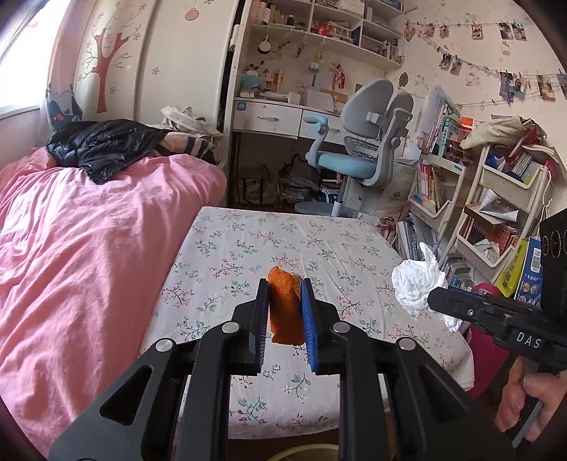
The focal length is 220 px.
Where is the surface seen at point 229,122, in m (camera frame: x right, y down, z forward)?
(-0.304, -0.629, 1.133)

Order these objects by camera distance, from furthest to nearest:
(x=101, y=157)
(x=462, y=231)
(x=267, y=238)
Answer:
(x=462, y=231) > (x=101, y=157) > (x=267, y=238)

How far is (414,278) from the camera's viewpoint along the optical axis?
5.74 inches

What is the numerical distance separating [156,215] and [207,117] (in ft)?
3.181

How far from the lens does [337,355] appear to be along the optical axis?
0.068 meters

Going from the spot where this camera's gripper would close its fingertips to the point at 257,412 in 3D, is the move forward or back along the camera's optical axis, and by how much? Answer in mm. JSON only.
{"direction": "forward", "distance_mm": 37}

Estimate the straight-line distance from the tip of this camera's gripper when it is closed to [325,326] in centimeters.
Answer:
5.1

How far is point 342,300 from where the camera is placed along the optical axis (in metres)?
0.344

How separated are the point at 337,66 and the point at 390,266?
183.1 centimetres

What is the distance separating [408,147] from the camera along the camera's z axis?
1340 mm

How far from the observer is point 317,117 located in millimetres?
882

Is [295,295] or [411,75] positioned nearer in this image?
[295,295]

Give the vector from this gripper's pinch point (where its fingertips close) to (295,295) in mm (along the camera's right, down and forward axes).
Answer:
(7, 0, -17)

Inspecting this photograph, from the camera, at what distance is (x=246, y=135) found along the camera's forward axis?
1.706 metres

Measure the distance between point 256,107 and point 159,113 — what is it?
0.608 meters

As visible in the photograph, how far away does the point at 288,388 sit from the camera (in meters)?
0.199

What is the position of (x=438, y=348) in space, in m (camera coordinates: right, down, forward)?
(0.250, 0.188, 0.244)

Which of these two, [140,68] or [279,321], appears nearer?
[279,321]

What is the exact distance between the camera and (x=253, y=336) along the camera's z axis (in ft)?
0.251

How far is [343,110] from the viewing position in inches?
32.62

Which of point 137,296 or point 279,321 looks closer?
point 279,321

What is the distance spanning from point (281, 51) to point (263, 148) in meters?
0.884

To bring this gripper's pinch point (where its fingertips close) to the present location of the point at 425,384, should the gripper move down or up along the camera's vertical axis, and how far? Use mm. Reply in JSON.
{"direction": "down", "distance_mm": 17}

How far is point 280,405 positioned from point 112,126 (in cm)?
119.5

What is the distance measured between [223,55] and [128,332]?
4.501 ft

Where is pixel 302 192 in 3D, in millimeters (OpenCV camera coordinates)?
(159, -305, 1717)

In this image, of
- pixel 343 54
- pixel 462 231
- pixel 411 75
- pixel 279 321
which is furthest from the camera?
pixel 343 54
